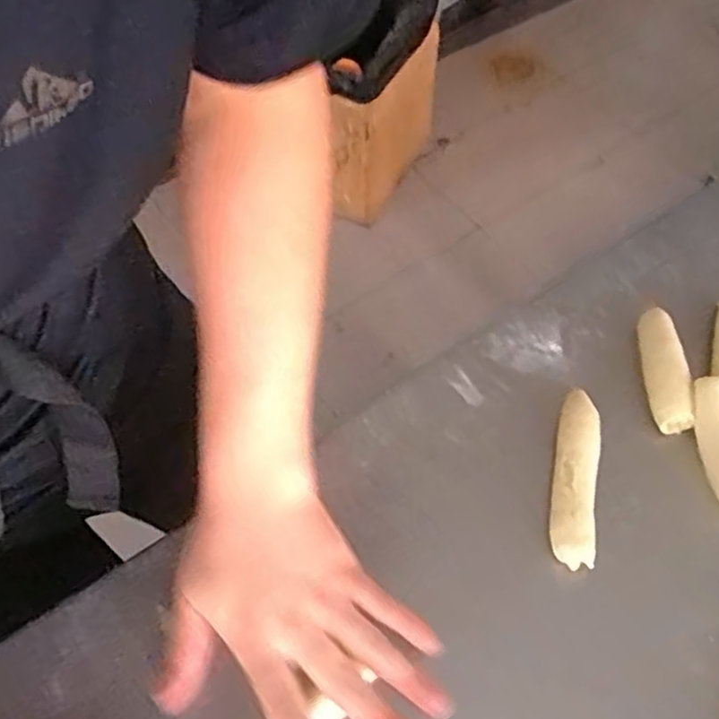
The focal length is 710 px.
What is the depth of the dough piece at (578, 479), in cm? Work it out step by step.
Edge pixels: (579, 389), (570, 570)
Actual size ~ 13.2 cm
Apparent size = sqrt((579 - 570)**2 + (570 - 389)**2) = 181 px
Depth = focal length * actual size / apparent size = 710 * 13.2 / 181 = 51.8 cm
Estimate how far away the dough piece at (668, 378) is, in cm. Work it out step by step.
Edge pixels: (651, 307), (680, 433)
Actual size ~ 10.3 cm
Apparent size = sqrt((680 - 651)**2 + (433 - 307)**2) = 129 px
Depth = focal length * actual size / apparent size = 710 * 10.3 / 129 = 56.7 cm
